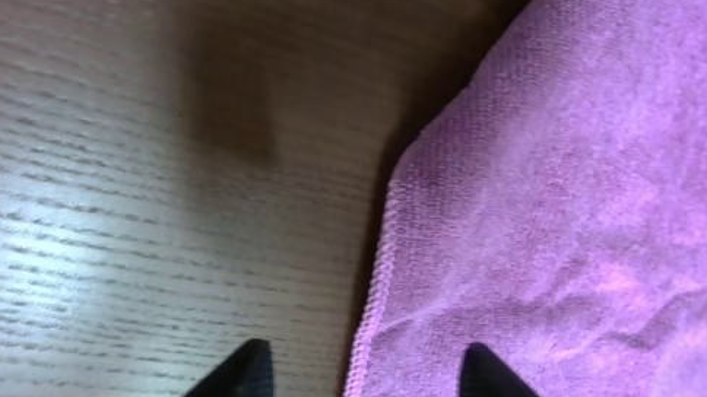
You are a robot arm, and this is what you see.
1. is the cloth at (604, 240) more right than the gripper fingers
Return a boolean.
True
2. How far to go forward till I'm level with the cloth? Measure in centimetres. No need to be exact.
8cm.
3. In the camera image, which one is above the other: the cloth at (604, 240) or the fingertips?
The cloth at (604, 240).
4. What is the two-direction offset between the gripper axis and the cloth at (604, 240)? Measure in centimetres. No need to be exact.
9cm right, 2cm down.
